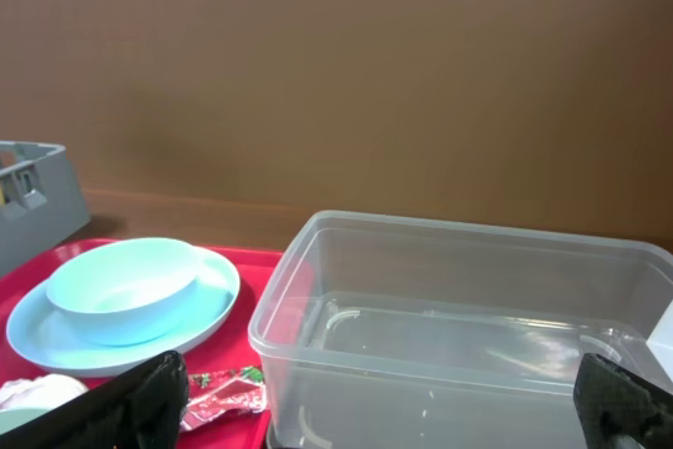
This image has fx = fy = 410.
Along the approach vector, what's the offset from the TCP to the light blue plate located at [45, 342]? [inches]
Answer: 7.2 inches.
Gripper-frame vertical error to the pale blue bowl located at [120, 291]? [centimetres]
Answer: 15.6 centimetres down.
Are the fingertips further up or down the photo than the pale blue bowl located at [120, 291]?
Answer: Down.
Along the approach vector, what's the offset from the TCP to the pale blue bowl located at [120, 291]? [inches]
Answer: 10.3 inches.
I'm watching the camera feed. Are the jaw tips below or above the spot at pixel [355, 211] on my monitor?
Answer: Below.
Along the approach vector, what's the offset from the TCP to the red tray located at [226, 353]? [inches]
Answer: 7.4 inches.
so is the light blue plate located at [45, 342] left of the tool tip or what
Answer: Yes.
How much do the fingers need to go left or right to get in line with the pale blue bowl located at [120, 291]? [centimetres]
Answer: 26.1 centimetres to the left.
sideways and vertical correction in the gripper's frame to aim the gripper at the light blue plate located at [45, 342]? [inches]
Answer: 10.8 inches to the left, then 6.0 inches down.
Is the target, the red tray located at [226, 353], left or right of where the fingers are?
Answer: Left.
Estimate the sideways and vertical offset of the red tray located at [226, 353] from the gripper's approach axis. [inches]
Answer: 5.2 inches to the left, then 6.6 inches down.
